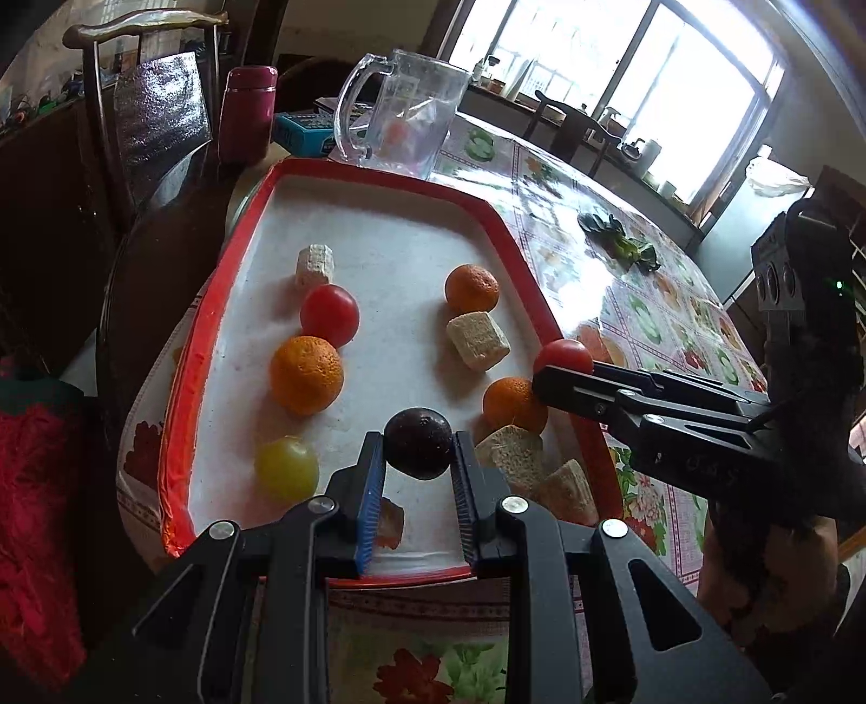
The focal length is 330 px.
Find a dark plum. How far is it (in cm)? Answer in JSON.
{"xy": [418, 443], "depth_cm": 11.2}
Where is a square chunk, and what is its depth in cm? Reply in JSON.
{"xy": [478, 340], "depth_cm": 18.3}
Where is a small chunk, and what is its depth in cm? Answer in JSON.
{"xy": [314, 266], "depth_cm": 17.7}
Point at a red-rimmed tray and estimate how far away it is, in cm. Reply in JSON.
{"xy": [187, 390], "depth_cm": 11.1}
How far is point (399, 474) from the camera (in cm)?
14.6
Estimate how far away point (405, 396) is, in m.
0.172
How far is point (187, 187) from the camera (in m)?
0.279
